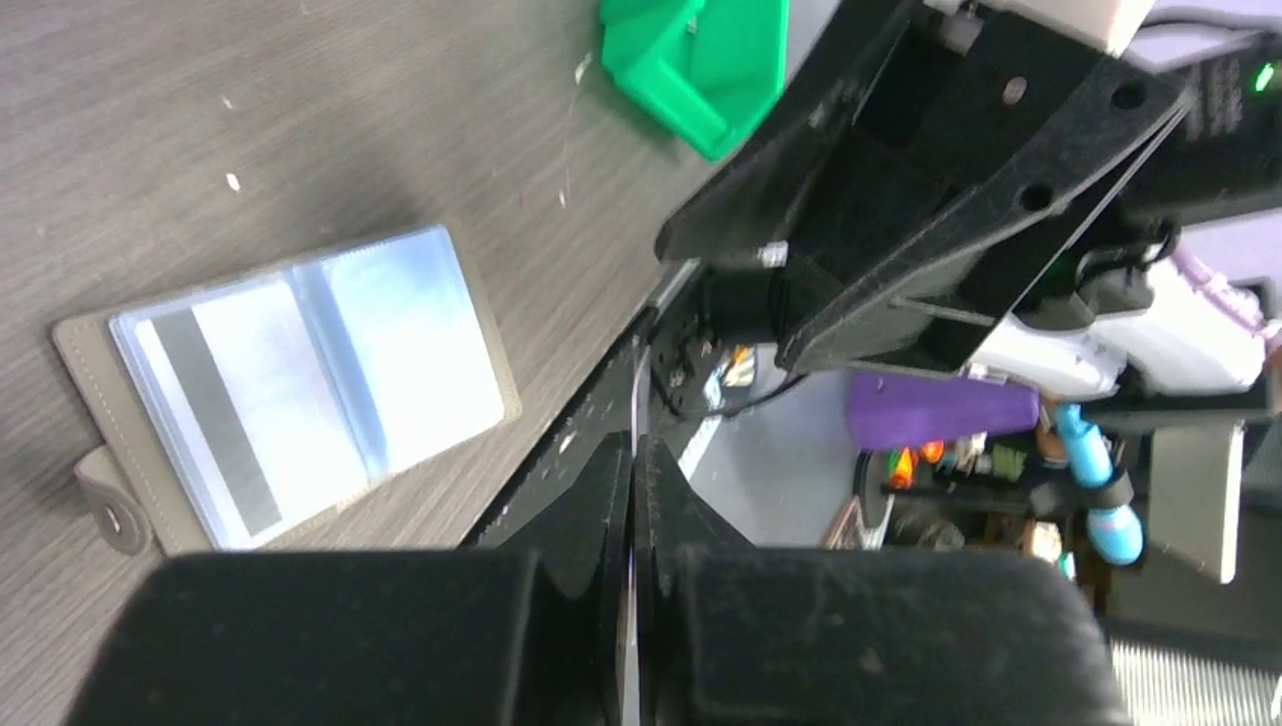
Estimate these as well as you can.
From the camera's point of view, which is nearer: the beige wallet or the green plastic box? The beige wallet.
